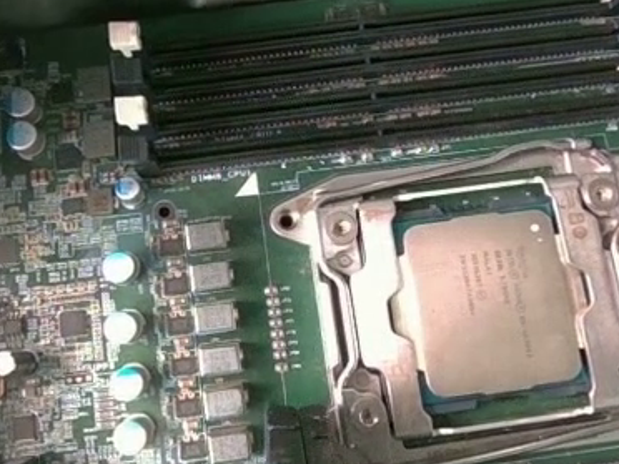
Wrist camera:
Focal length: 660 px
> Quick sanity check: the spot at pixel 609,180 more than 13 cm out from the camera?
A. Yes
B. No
A. Yes
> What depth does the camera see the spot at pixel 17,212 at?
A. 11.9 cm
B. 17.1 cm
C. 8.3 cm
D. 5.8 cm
B. 17.1 cm
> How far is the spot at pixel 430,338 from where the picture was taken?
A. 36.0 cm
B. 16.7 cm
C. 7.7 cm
B. 16.7 cm
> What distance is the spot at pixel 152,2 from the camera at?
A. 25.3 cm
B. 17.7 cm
B. 17.7 cm
